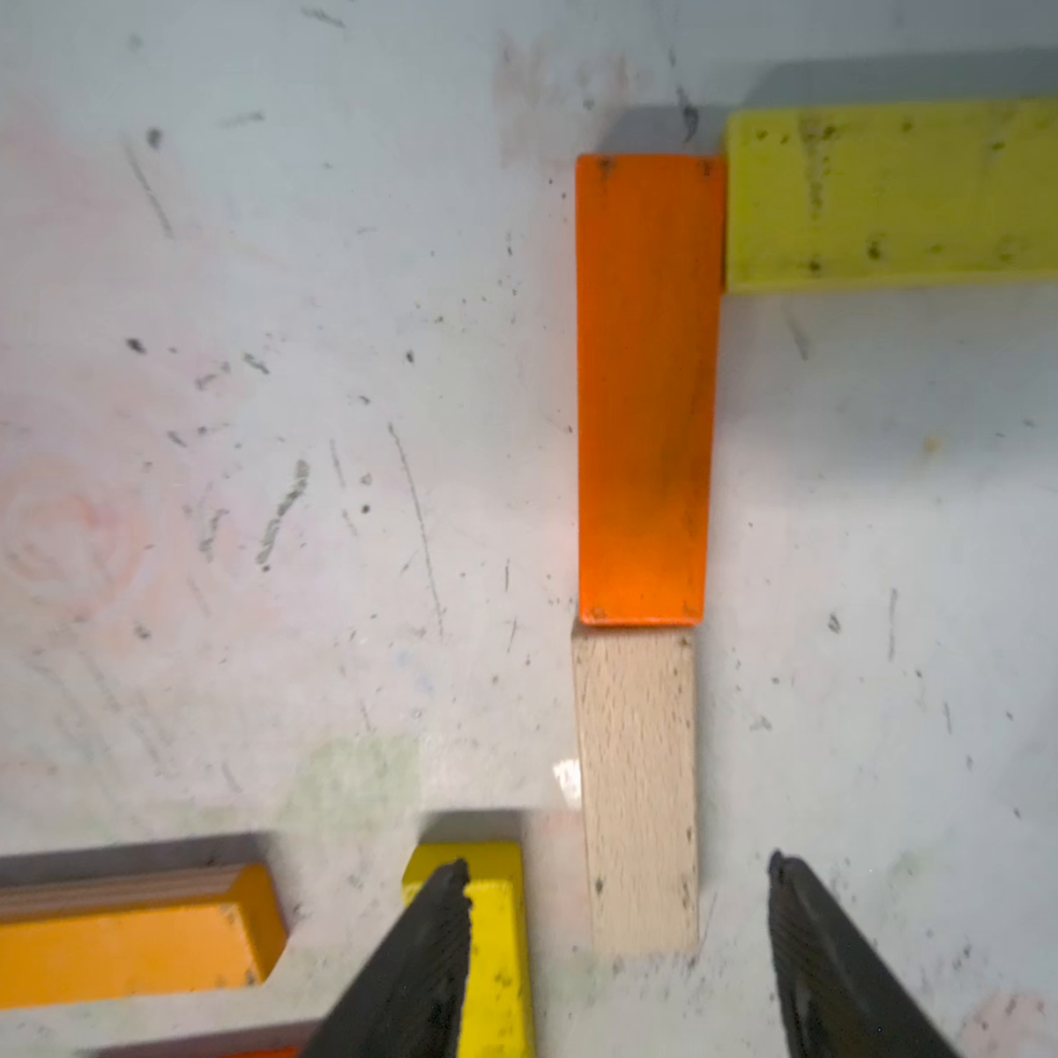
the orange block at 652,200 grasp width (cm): 3
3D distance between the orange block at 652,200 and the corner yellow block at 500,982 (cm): 18
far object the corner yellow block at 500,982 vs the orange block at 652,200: corner yellow block
